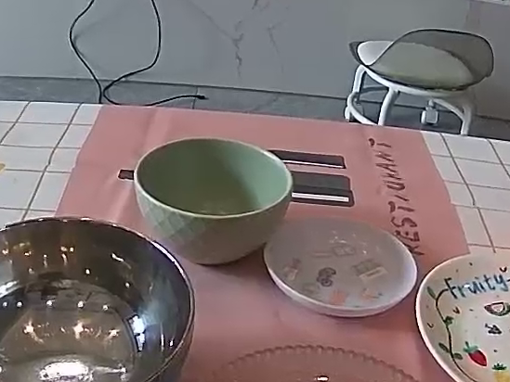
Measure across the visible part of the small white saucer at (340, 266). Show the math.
Actual size ≈ 9.7 cm
Edge pixels: (263, 249), (415, 285)
Apparent size = sqrt((415 - 263)^2 + (285 - 249)^2) = 156 px
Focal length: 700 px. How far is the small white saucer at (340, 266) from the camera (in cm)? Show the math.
Depth = focal length * actual size / apparent size = 700 * 9.7 / 156 = 43.5 cm
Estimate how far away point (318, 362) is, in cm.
36.1
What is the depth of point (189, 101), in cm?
154.0
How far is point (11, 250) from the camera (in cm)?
33.5
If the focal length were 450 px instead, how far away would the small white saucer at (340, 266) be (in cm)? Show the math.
Depth = focal length * actual size / apparent size = 450 * 9.7 / 156 = 28.0 cm
